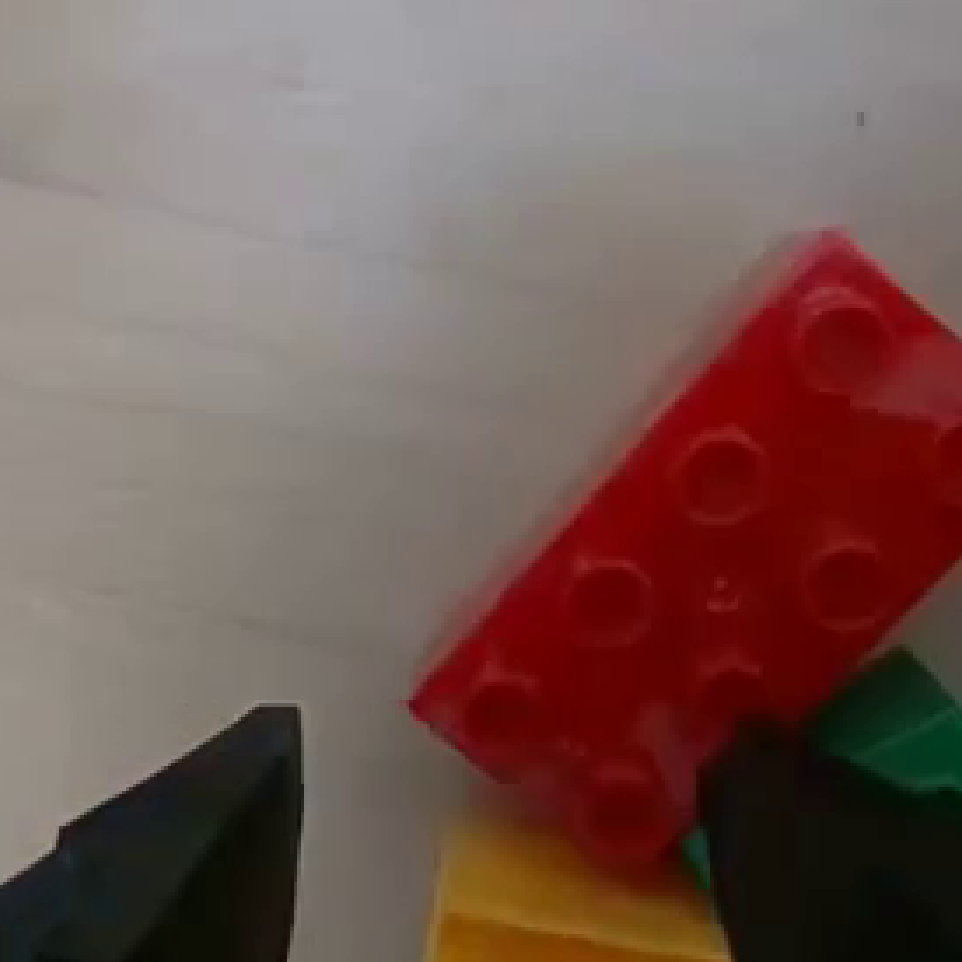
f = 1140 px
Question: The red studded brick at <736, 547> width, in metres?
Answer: 0.032 metres

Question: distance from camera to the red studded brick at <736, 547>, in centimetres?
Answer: 11.2 centimetres

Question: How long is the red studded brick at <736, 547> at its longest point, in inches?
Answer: 2.5 inches

